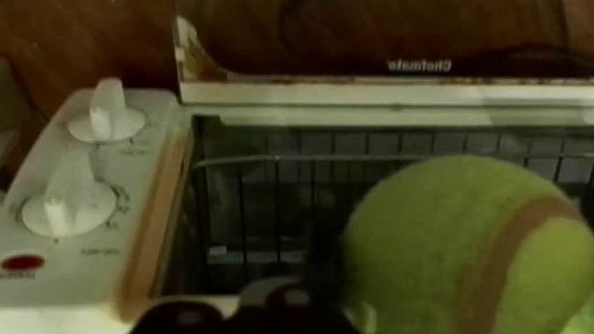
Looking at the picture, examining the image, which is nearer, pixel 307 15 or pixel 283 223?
pixel 307 15

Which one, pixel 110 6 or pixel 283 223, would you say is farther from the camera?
pixel 283 223

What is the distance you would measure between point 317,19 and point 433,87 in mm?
80

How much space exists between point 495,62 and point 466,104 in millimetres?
37

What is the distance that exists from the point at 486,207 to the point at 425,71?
272 millimetres

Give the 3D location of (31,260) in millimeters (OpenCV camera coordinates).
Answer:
(-106, 38, 277)

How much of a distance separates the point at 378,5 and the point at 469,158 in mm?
262

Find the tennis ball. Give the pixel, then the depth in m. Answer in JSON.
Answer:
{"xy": [476, 281], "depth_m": 0.133}

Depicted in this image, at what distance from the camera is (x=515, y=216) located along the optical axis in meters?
0.140

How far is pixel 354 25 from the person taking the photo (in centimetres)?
40.5

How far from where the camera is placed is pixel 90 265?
10.85 inches

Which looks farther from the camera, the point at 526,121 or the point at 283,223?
the point at 283,223

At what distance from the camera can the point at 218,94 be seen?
39.9cm

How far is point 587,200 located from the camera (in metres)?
0.420

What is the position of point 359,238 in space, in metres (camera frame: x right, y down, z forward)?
(0.014, 0.016, 0.149)

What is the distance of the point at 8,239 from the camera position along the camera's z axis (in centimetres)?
28.7

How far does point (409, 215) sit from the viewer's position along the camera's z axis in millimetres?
144

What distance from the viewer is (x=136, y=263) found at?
28.4 centimetres
